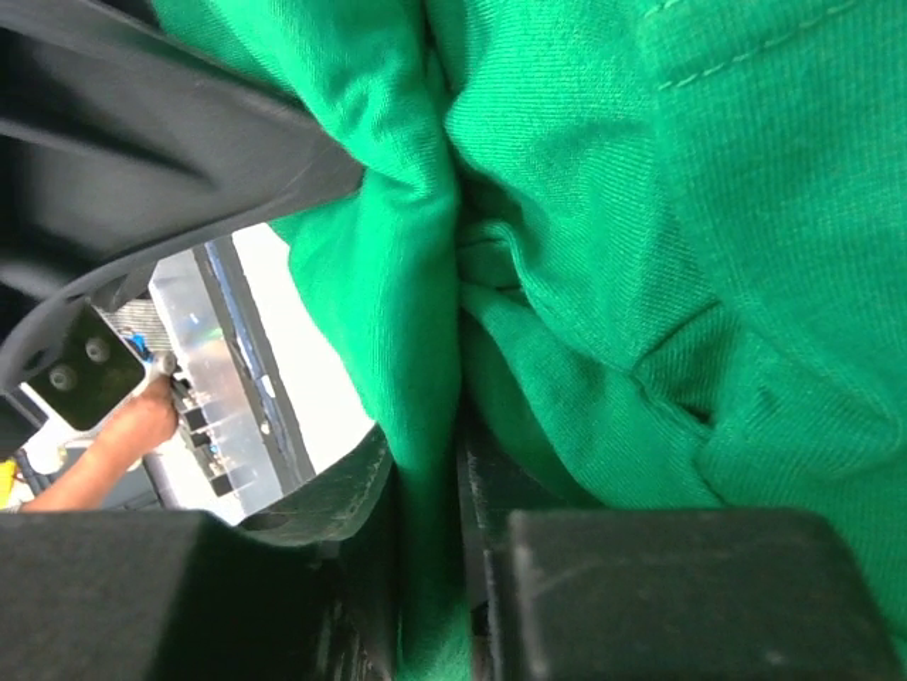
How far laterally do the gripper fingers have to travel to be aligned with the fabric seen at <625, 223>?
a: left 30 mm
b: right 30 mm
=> b: right 30 mm
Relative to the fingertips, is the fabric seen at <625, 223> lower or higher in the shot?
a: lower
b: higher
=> b: higher
